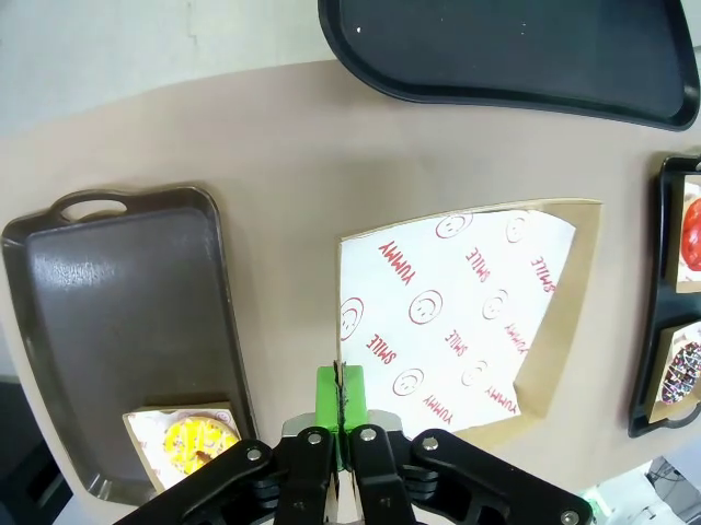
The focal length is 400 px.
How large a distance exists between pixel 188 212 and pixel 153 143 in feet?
0.26

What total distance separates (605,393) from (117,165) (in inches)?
25.12

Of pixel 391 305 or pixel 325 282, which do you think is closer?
pixel 391 305

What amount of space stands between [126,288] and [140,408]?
5.73 inches

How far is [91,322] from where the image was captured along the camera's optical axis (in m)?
0.37

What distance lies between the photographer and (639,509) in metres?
0.53

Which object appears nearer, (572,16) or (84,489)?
(572,16)

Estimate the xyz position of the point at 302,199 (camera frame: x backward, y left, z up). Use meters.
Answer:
(-0.361, 0.043, 0.063)

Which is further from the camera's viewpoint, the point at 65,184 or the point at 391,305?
the point at 65,184

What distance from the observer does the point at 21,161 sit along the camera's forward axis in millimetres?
333

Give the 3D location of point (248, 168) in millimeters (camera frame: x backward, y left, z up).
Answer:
(-352, 94, 91)

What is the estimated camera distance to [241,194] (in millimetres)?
357

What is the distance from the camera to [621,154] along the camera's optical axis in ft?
1.20

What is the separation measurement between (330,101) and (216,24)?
141 mm

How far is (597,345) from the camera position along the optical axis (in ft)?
1.36

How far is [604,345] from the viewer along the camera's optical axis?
41.4 cm

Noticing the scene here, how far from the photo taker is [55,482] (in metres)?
0.91
